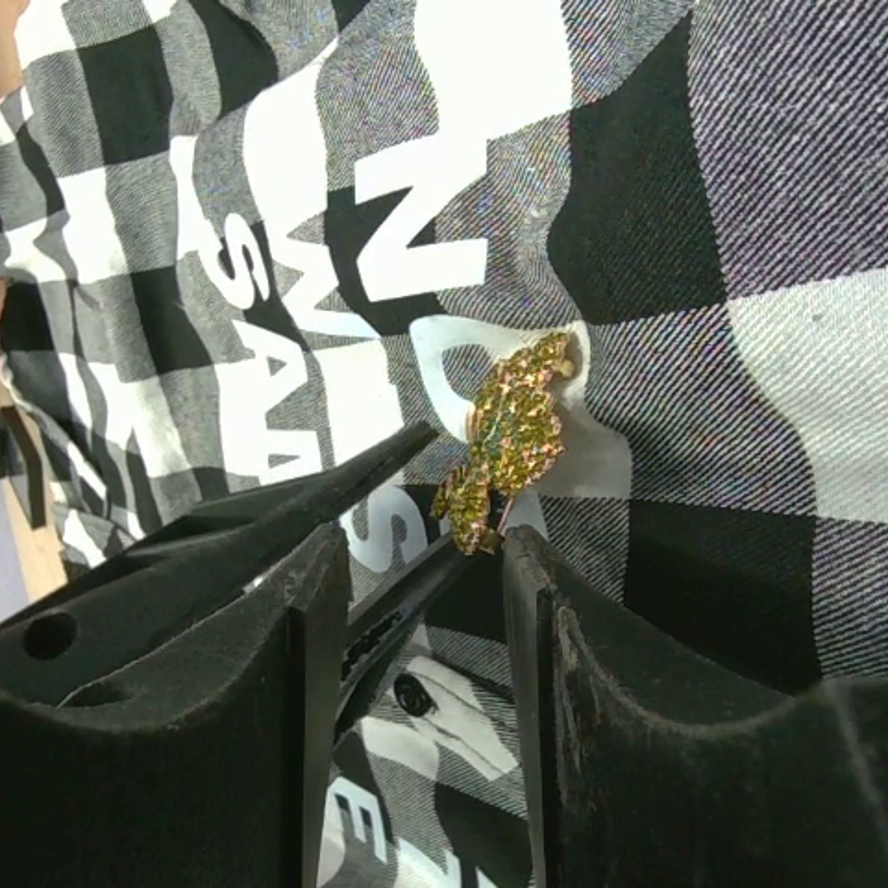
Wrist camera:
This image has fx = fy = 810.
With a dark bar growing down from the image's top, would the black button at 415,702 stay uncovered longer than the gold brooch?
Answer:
yes
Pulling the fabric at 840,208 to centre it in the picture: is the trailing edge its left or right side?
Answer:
right
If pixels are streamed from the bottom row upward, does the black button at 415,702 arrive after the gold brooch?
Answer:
no
